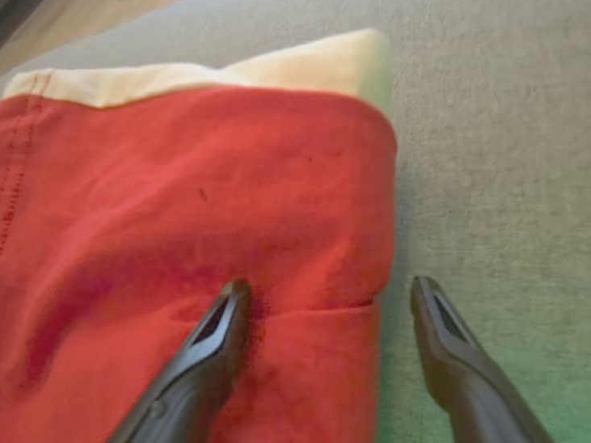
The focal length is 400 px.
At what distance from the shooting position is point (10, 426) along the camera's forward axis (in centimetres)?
11.5

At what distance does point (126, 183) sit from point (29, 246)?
4.0 cm

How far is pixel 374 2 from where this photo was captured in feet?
0.680

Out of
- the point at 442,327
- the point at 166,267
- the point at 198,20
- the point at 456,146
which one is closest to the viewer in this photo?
the point at 442,327

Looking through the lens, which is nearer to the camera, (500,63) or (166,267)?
(166,267)

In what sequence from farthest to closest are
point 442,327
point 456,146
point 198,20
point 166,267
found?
1. point 198,20
2. point 456,146
3. point 166,267
4. point 442,327

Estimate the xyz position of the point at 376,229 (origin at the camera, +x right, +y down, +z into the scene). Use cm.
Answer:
(1.9, 0.2, 9.1)

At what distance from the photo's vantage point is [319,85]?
0.338ft

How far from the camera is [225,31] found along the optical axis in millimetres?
260

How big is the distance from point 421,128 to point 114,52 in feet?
0.889

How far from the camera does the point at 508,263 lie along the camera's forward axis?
107mm

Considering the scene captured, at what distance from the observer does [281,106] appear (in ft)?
0.336

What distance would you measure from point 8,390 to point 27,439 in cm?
1.7

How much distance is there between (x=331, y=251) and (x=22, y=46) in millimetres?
2382

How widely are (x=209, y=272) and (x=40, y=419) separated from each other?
6.3 centimetres

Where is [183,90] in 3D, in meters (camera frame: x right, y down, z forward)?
(-0.032, -0.037, 0.119)

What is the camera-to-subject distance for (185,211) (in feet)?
0.332

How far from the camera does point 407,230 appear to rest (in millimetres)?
125

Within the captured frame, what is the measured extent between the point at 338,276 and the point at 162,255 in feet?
0.149

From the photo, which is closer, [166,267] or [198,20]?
[166,267]

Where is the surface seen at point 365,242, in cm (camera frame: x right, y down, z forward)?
(1.6, 0.5, 8.9)

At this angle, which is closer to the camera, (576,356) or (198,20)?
(576,356)

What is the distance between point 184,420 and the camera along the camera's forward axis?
68mm
